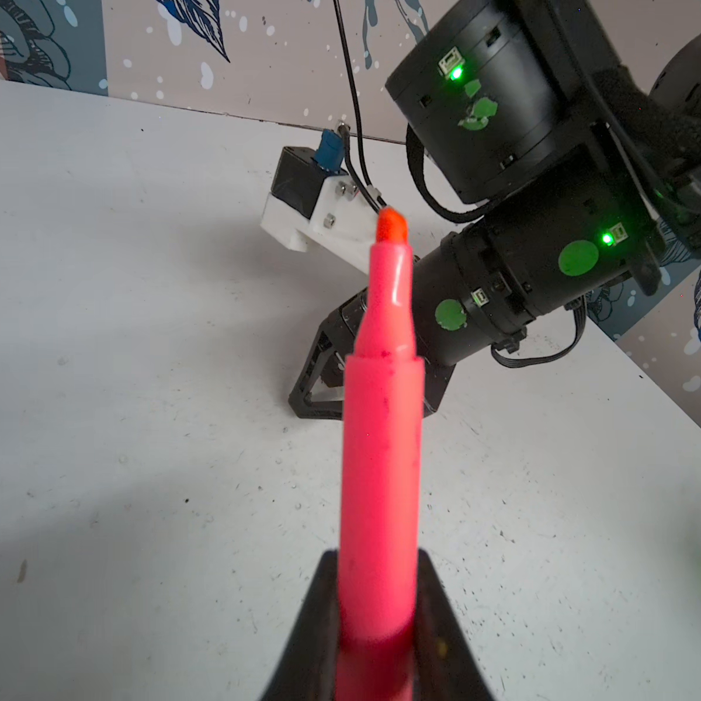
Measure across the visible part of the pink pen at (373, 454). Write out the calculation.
Physical span ≈ 1.4 cm
Edges: (343, 453), (419, 456)
Span in pixels = sqrt((419 - 343)^2 + (456 - 453)^2) = 76 px
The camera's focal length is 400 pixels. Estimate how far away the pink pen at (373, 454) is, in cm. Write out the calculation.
Depth = focal length * physical span / span in pixels = 400 * 1.4 / 76 = 7.4 cm
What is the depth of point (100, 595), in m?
0.175
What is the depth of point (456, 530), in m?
0.274
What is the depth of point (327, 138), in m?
0.226
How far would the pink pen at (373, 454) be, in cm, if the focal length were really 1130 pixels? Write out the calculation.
Depth = focal length * physical span / span in pixels = 1130 * 1.4 / 76 = 20.8 cm
